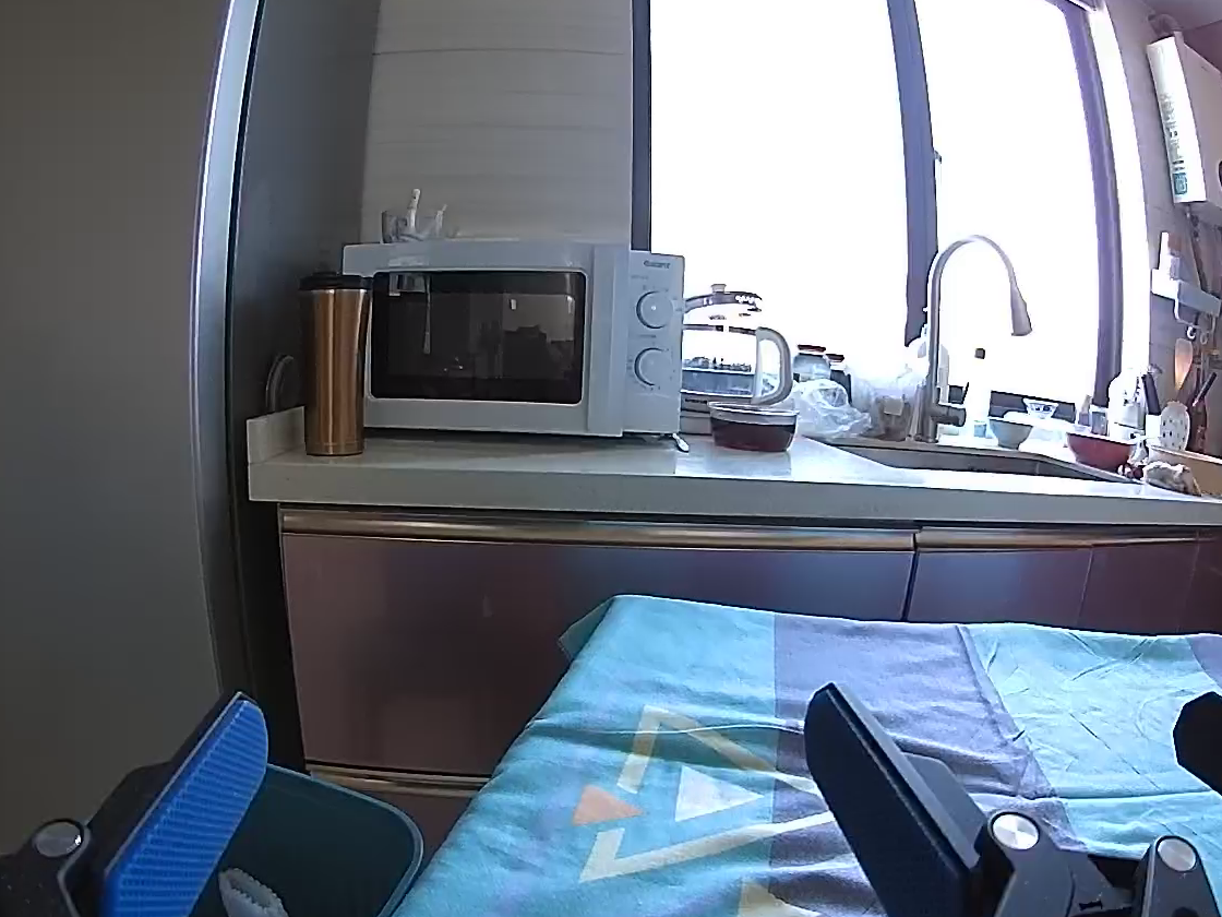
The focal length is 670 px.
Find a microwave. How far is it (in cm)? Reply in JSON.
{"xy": [489, 335], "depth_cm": 83.6}
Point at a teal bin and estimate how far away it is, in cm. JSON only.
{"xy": [338, 853], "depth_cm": 35.8}
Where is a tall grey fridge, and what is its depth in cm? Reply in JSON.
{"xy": [83, 133], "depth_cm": 49.4}
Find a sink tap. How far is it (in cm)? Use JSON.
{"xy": [932, 408], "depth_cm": 114.7}
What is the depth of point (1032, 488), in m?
0.71
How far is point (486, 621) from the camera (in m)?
0.71
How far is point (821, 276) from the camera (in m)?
1.30
